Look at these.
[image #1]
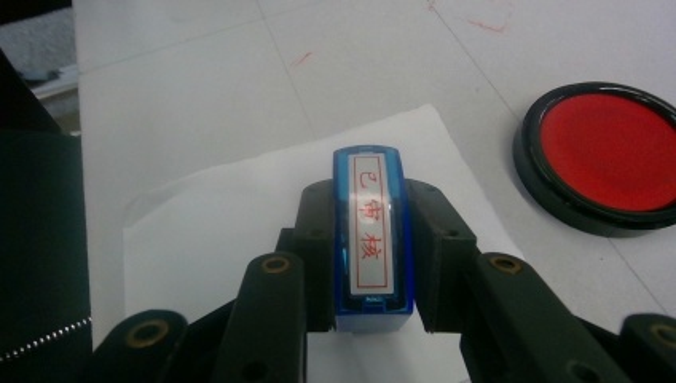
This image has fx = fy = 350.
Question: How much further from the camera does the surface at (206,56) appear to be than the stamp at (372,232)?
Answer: 4.1 inches.

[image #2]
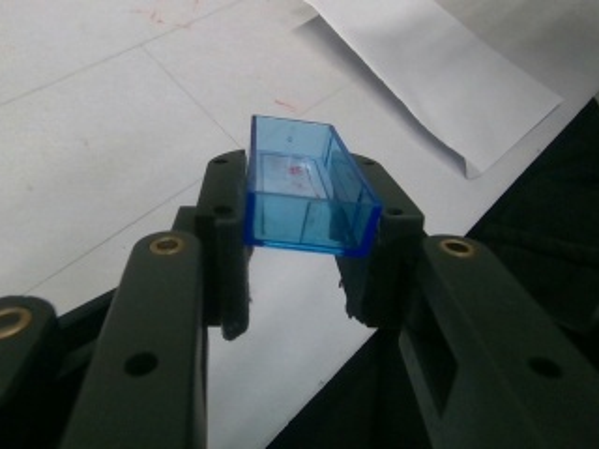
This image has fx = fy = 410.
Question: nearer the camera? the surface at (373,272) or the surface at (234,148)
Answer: The surface at (373,272).

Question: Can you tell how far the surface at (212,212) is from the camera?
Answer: 3.4 inches.

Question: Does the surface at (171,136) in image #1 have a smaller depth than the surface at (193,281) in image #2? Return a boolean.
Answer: False

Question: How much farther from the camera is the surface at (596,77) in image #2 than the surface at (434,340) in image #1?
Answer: 7.4 inches.

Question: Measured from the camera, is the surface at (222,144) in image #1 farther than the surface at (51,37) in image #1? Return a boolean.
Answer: False

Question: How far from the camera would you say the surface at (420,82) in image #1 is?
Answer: 6.9 inches.

